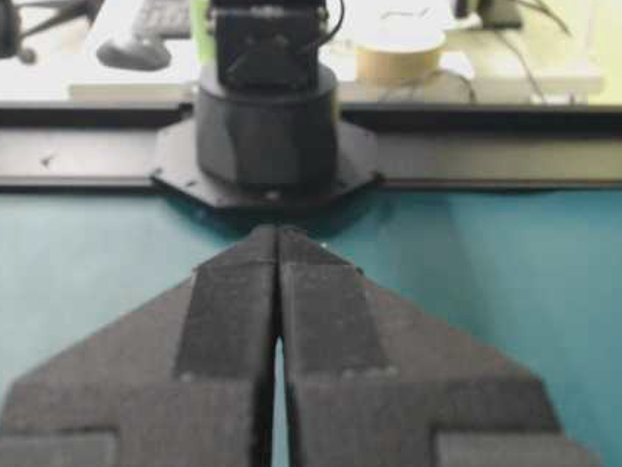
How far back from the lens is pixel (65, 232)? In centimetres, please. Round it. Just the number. 54
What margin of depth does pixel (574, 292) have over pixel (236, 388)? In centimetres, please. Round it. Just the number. 39
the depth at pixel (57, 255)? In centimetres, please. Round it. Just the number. 52
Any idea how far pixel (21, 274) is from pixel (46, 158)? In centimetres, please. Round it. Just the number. 16
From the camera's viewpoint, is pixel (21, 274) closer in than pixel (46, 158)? yes
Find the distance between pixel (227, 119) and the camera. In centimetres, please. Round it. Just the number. 54
